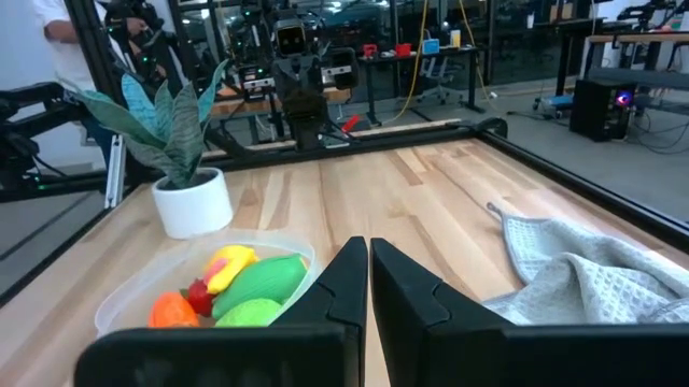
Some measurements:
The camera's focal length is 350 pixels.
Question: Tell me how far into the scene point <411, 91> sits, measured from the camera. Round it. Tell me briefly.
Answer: Roughly 460 cm.

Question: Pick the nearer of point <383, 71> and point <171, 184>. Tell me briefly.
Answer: That would be point <171, 184>.

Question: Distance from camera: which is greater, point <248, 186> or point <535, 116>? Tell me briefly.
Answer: Point <535, 116> sits farther back.

